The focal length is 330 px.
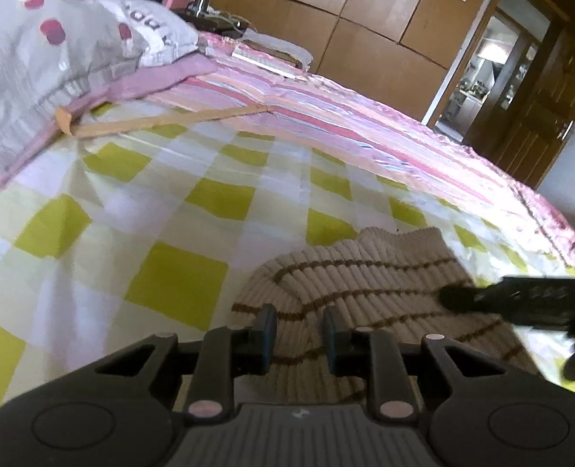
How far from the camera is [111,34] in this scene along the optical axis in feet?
1.132

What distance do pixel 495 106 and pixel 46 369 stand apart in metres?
4.520

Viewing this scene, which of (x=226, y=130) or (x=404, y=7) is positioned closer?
(x=226, y=130)

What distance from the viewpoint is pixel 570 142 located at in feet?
5.943

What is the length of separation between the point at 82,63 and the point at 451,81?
8.422 ft

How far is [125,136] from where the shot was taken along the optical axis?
325 mm

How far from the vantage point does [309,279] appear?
198 millimetres

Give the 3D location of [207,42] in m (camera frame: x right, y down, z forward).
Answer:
(-0.201, -0.468, 0.688)

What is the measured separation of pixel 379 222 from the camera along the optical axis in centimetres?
36.7

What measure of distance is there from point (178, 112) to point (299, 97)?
377 mm

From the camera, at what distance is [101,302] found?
17.3 cm

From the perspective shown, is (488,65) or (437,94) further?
(488,65)

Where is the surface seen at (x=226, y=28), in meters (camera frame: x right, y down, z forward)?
(-0.262, -0.851, 1.148)

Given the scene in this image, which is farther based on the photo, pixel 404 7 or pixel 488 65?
pixel 488 65

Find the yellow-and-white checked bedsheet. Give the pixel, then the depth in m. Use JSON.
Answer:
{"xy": [175, 279], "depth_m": 0.207}

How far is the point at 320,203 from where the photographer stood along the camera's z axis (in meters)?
0.348

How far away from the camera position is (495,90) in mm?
3376

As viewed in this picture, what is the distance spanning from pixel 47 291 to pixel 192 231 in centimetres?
12.1
